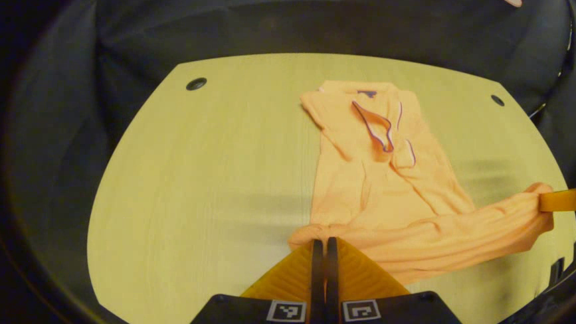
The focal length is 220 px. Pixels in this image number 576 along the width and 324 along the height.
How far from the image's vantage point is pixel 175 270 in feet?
0.798

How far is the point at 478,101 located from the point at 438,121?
0.775 ft

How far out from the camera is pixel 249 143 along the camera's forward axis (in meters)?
0.379

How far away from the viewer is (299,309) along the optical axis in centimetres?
6.6

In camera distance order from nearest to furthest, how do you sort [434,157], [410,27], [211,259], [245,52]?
[211,259]
[434,157]
[410,27]
[245,52]

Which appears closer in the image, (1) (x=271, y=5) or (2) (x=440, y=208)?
(2) (x=440, y=208)

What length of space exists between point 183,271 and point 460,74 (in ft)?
3.172

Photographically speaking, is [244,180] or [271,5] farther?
[271,5]

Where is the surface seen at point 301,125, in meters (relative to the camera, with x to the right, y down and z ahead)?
(0.024, -0.080, 0.399)

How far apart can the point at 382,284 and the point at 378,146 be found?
0.962 ft

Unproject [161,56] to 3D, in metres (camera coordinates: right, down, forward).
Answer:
(-0.489, -0.423, 0.589)

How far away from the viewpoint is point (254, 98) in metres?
0.470

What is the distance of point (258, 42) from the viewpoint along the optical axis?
1.832 ft

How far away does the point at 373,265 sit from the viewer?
0.349 feet

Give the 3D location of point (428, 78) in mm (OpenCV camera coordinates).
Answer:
(401, -281, 478)

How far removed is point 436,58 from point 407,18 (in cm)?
19.7

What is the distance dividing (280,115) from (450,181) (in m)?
0.352

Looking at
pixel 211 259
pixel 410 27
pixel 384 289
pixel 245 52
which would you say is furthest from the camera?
pixel 245 52

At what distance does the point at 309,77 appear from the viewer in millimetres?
507

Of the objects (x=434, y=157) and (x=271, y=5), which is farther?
(x=271, y=5)

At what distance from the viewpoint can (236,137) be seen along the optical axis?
39.3 cm

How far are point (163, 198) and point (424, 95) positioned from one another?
63.0cm

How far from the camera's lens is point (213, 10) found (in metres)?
0.453
